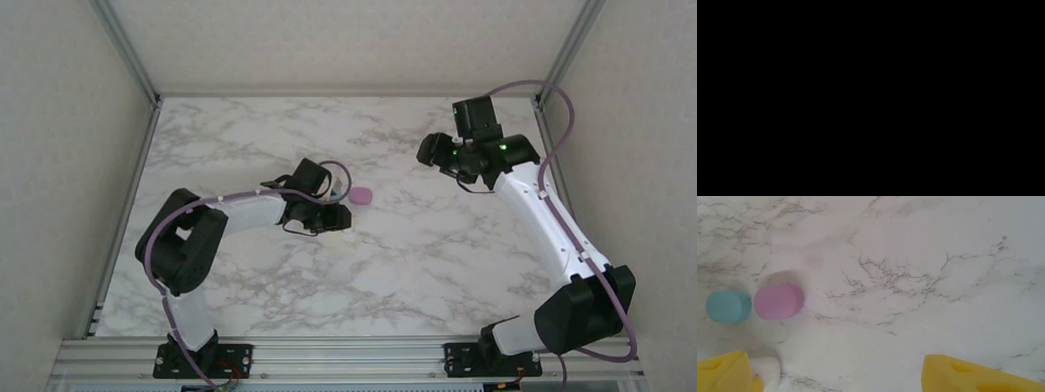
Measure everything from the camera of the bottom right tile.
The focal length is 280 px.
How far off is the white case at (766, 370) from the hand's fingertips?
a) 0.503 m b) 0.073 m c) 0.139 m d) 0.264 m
d

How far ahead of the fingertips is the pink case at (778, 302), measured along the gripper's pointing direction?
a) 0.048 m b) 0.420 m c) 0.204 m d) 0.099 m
c

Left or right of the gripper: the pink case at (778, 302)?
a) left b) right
a

